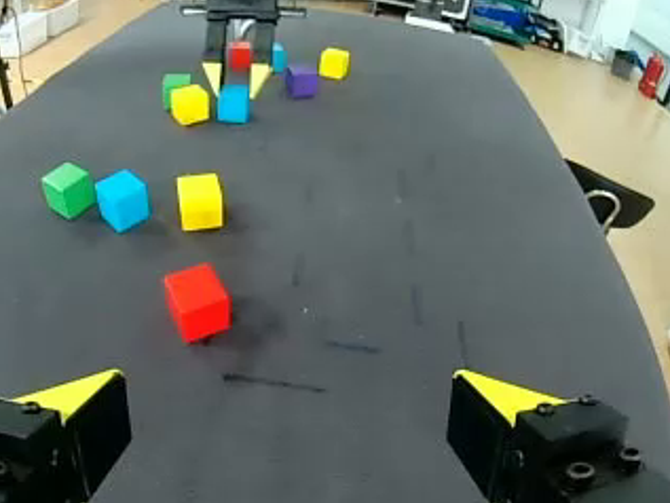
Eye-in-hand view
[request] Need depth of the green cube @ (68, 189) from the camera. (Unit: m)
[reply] It's 0.309m away.
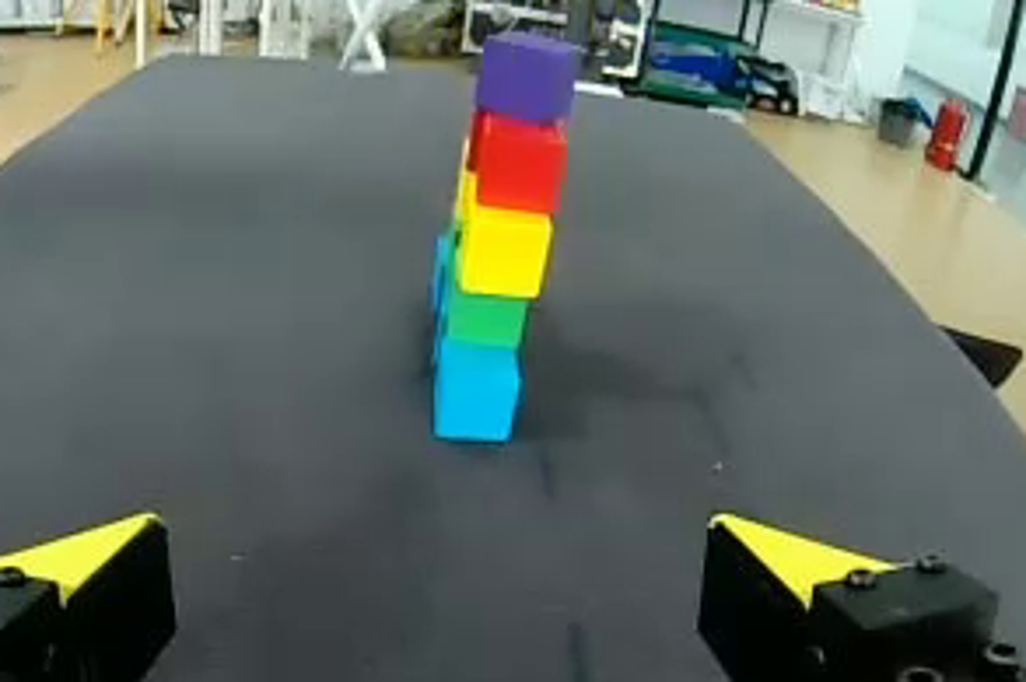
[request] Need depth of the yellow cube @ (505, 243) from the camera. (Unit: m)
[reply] It's 0.277m away.
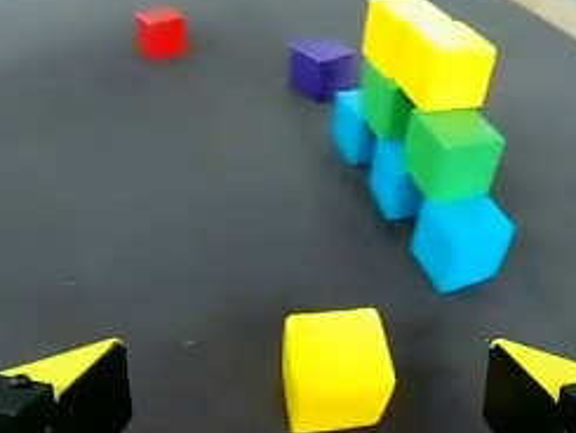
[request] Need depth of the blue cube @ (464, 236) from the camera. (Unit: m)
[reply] It's 0.192m away.
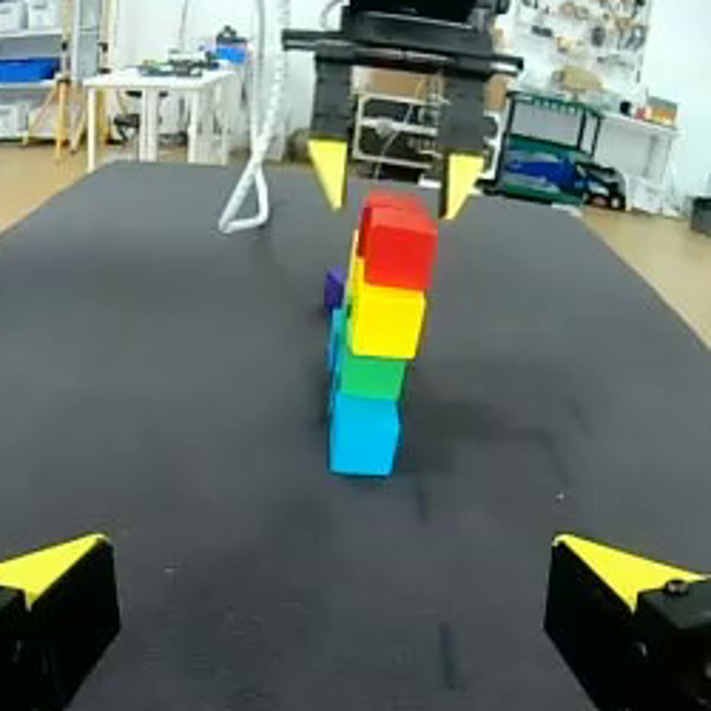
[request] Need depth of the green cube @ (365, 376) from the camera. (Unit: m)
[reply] It's 0.288m away.
